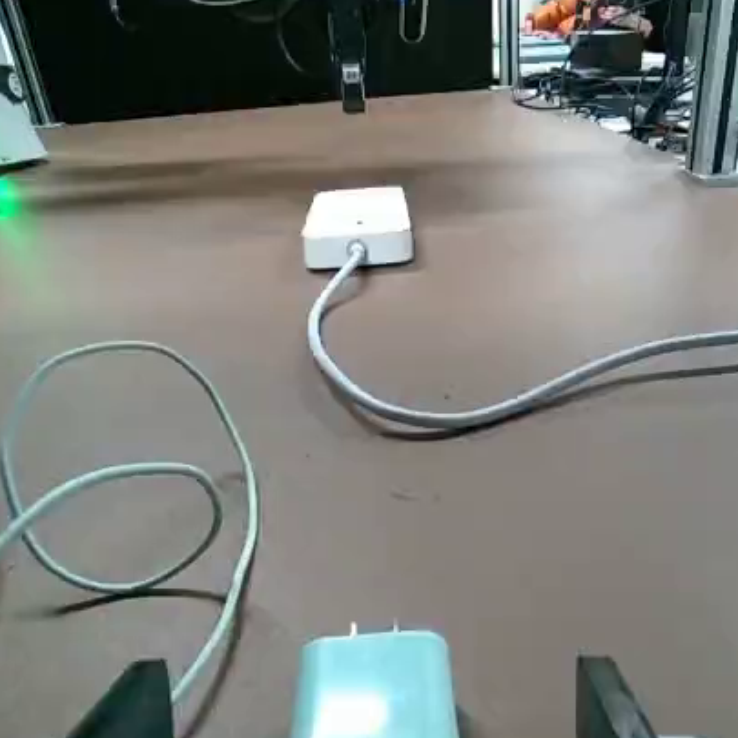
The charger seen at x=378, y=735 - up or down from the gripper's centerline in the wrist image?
down
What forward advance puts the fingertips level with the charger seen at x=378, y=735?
0.7cm
